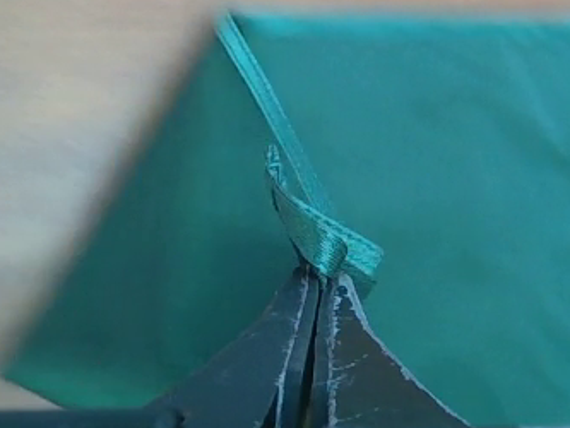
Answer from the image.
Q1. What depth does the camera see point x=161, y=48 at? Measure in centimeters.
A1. Estimated at 27.7 centimeters.

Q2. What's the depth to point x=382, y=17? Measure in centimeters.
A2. Approximately 31.9 centimeters.

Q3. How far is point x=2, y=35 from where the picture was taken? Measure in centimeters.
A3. I'd estimate 25.5 centimeters.

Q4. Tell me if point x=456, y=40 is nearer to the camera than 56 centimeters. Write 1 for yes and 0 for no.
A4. 1

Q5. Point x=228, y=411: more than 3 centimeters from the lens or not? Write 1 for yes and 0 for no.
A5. 1

